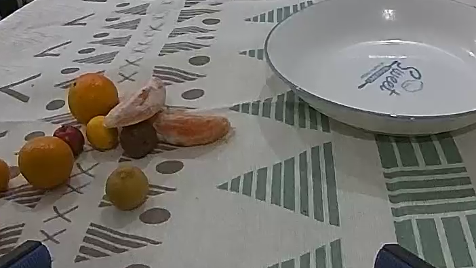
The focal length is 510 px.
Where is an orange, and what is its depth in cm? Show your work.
Pixel: (91, 98)
Endpoints: (68, 107), (114, 84)
Apparent size = √((114 − 68)² + (107 − 84)²) = 51 px
Physical size ≈ 4.0 cm
Distance = focal length × physical size ÷ apparent size = 510 × 4.0 ÷ 51 = 40.0 cm
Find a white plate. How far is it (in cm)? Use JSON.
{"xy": [407, 64], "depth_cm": 39.8}
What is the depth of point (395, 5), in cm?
43.0
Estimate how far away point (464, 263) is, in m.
0.234
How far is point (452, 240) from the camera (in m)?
0.249
